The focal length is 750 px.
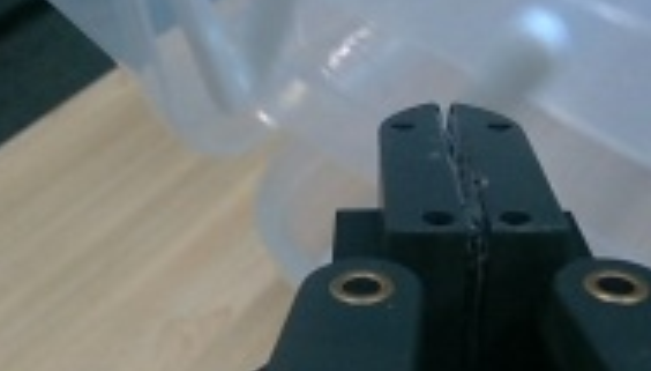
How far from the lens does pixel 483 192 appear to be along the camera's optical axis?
9.1 centimetres

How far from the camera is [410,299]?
0.074 metres

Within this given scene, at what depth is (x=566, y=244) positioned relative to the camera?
8.3 cm

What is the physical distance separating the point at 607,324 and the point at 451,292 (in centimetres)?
2.1

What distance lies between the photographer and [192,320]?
0.321 metres

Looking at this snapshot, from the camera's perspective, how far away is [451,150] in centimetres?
10.6

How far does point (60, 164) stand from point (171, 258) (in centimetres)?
9.9

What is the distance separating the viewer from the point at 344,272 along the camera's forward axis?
0.262 feet

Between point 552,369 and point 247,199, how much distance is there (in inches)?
11.46

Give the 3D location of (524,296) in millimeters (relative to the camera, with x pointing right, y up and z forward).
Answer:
(23, -13, 84)

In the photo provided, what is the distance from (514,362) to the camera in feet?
0.281

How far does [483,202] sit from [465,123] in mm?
28

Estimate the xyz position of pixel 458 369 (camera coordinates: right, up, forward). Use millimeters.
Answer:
(16, -21, 87)

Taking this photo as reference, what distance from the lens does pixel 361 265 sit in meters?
0.081

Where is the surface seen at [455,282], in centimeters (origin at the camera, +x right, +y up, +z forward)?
(1.5, -1.1, 8.4)

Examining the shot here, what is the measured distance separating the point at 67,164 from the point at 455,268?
353 mm

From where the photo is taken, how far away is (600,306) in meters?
0.070
